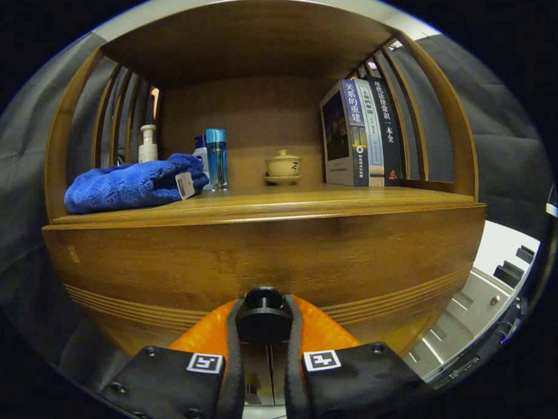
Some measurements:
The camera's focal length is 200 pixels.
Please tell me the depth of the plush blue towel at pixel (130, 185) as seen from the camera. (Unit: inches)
6.4 inches

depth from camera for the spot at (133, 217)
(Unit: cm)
13.8 centimetres

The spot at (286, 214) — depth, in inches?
5.7 inches

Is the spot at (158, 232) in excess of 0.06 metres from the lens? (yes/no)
Yes

